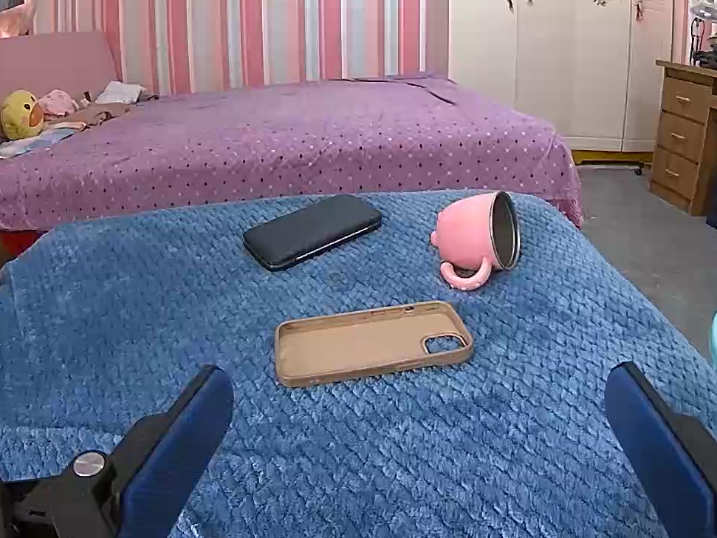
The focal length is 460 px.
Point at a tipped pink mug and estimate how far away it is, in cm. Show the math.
Pixel: (480, 242)
Edges: (464, 198), (489, 278)
Apparent size = √((489 - 464)² + (278 - 198)²) = 84 px
Real size ≈ 8.2 cm
Distance = focal length · real size / apparent size = 460 · 8.2 / 84 = 44.9 cm
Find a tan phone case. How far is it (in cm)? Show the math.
Pixel: (373, 343)
Edges: (274, 357), (466, 330)
Apparent size = √((466 - 274)² + (357 - 330)²) = 194 px
Real size ≈ 15.3 cm
Distance = focal length · real size / apparent size = 460 · 15.3 / 194 = 36.3 cm
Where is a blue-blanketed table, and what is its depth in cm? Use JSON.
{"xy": [343, 511], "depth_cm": 21.2}
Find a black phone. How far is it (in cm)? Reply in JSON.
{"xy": [311, 232], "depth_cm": 50.2}
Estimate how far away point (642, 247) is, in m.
1.66
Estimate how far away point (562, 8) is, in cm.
234.7
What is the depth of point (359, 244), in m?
0.51
